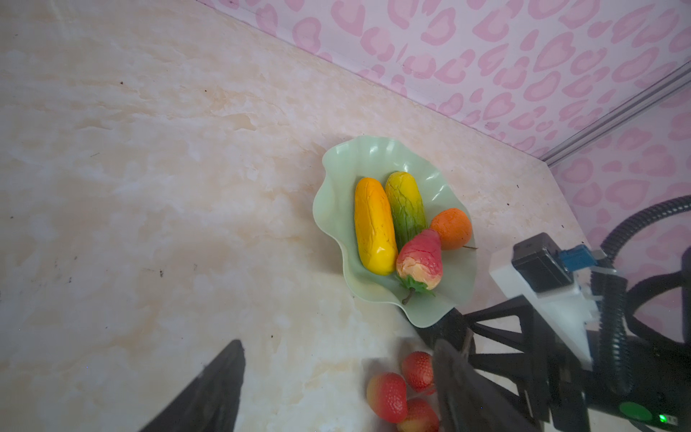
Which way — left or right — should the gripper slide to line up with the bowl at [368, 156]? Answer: right
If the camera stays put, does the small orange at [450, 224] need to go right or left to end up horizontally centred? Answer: left
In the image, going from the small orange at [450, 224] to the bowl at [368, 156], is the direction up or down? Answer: up
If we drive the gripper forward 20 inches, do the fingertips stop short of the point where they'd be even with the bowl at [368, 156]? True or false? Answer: False
